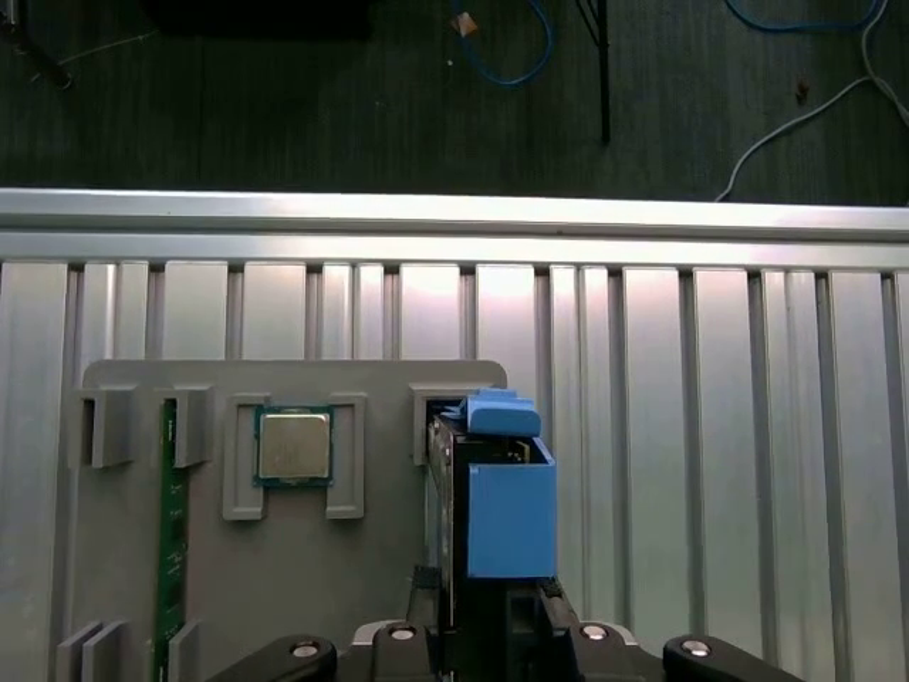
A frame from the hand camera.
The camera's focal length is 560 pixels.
Operator: I'm about to grab the processor chip. How wide is it, in centimeters? Number only.
Robot: 3.3
Operator: please estimate depth for the processor chip
[centimeters] Number only.
Robot: 26.1
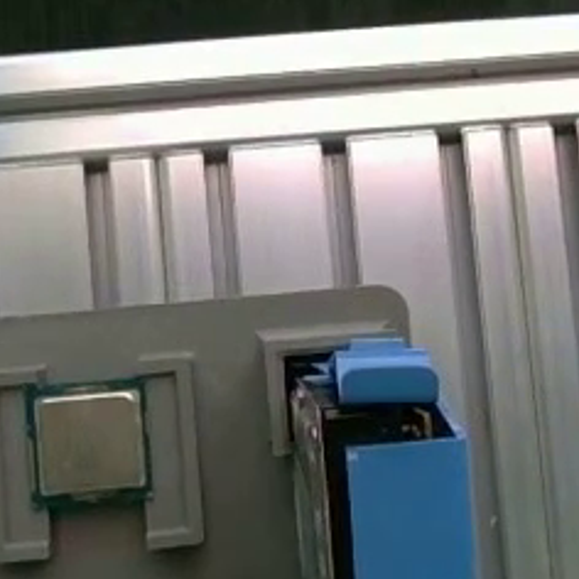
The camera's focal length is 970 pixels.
Operator: please estimate depth for the processor chip
[centimeters] Number only.
Robot: 29.5
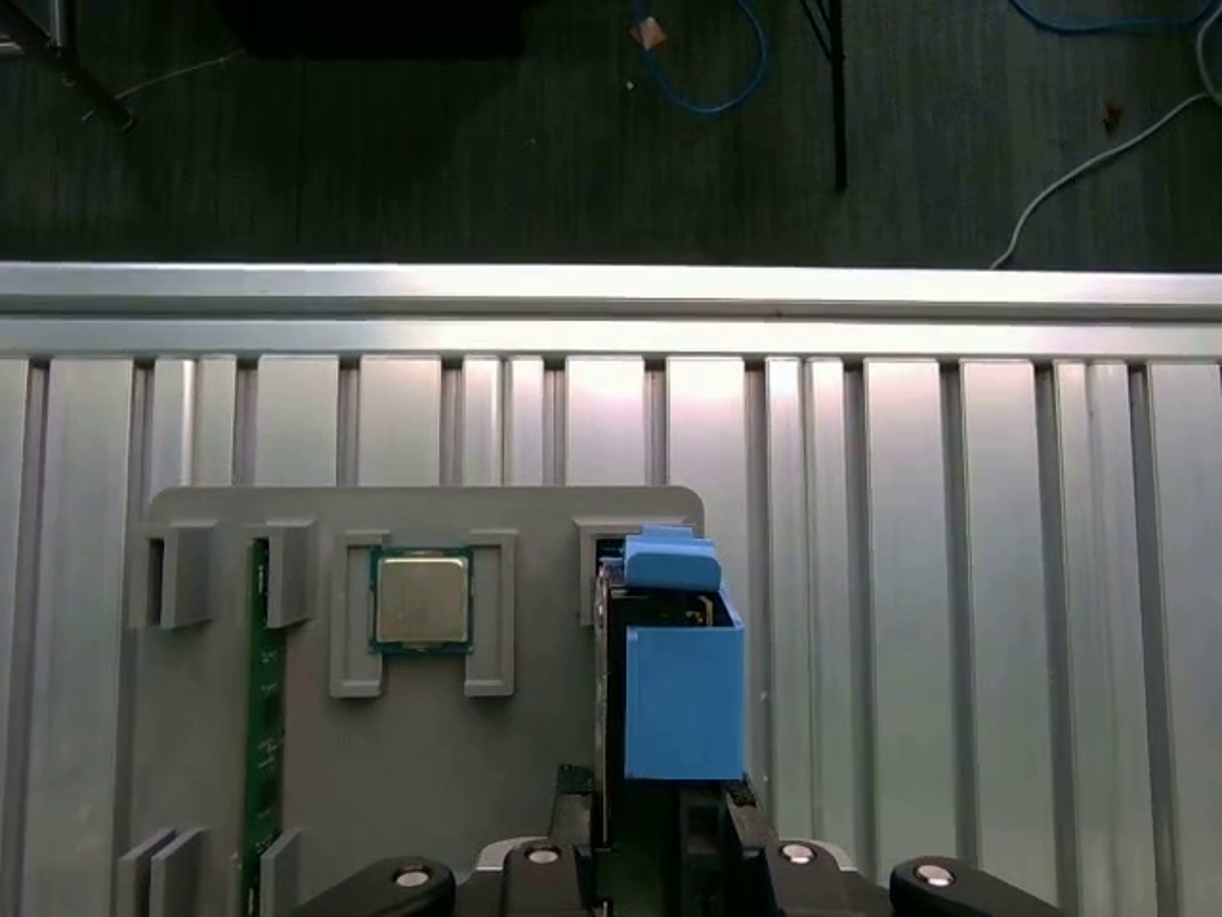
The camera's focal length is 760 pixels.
Operator: please estimate depth for the processor chip
[centimeters] Number only.
Robot: 26.5
